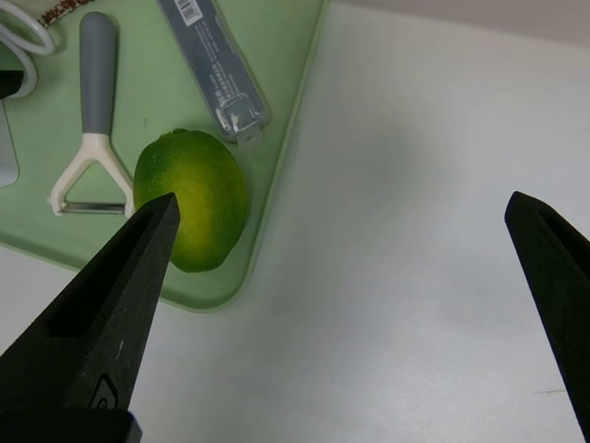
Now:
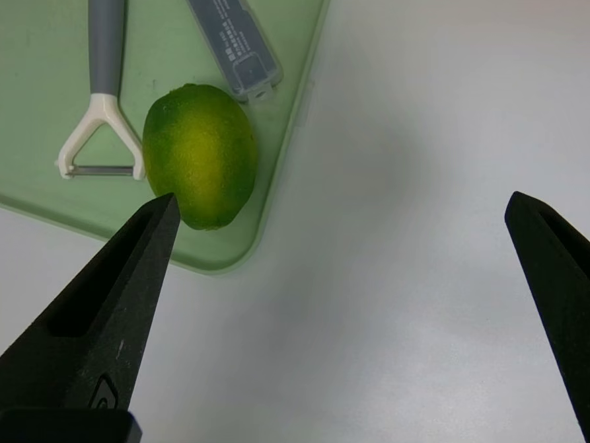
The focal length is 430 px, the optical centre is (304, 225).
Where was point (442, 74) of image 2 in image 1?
[427, 116]
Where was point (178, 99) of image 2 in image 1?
[167, 148]
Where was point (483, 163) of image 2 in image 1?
[468, 204]
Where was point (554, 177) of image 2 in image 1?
hidden
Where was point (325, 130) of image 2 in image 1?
[313, 170]
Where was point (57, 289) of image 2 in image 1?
hidden
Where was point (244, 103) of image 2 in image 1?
[233, 144]
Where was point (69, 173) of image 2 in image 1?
[62, 210]
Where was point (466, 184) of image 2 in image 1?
[451, 224]
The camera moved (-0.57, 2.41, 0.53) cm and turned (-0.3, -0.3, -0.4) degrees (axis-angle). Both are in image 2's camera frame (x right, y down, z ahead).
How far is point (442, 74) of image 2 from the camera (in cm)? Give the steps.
In image 1: (427, 116)
Lens distortion: small
With the camera's turn undone = (427, 116) rotated by (0.3, 0.3, 0.4) degrees = (430, 114)
Parallax in y = 114 − 74 = 40 px
Pixels from centre = 114 − 225 = -111 px
Depth = (focal length × move down − pixels from centre × move ahead) / parallax = (430 × 2.41 − (-111) × 0.53) / 40 = (1036.3 − (-58.83)) / 40 = 1095.13 / 40 = 27.4 cm
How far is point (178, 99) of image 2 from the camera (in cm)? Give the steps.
In image 1: (167, 148)
Lens distortion: small
With the camera's turn undone = (167, 148) rotated by (0.3, 0.3, 0.4) degrees = (170, 145)
Parallax in y = 145 − 99 = 46 px
Pixels from centre = 145 − 225 = -80 px
Depth = (focal length × move down − pixels from centre × move ahead) / parallax = (430 × 2.41 − (-80) × 0.53) / 46 = (1036.3 − (-42.4)) / 46 = 1078.7 / 46 = 23.4 cm
